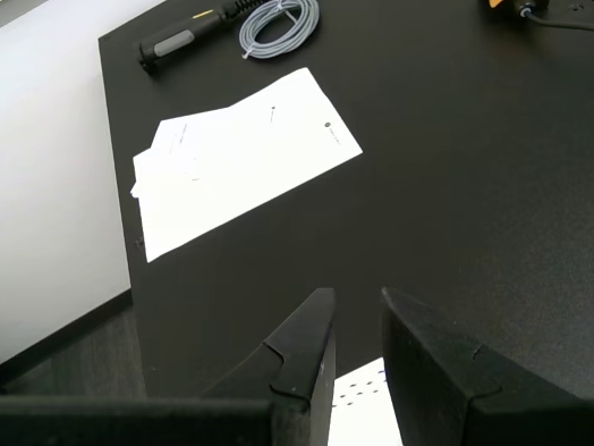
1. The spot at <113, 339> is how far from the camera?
Looks like 160.0 centimeters.
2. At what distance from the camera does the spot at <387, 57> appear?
60.8 centimeters or so.
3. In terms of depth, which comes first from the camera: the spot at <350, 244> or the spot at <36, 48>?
That would be the spot at <350, 244>.
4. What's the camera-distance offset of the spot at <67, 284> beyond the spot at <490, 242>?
That's about 104.1 centimeters.
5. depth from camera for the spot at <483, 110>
Depth: 49.7 centimeters.
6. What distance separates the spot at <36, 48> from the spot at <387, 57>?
They're about 77.7 centimeters apart.
